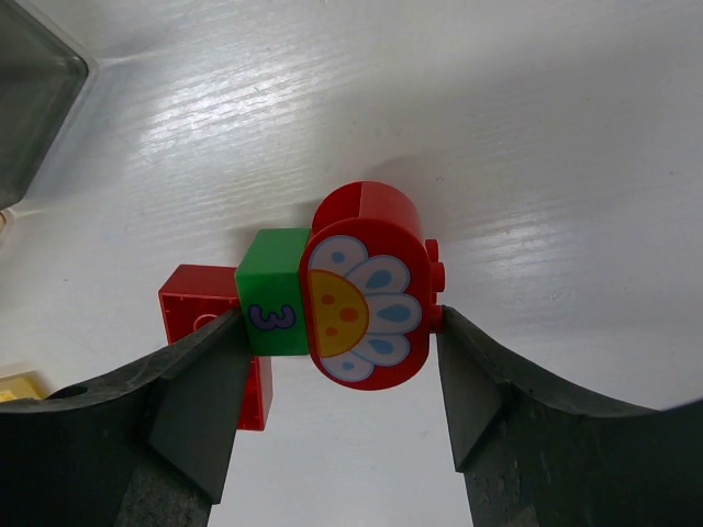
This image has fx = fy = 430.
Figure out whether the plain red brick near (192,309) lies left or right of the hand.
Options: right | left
left
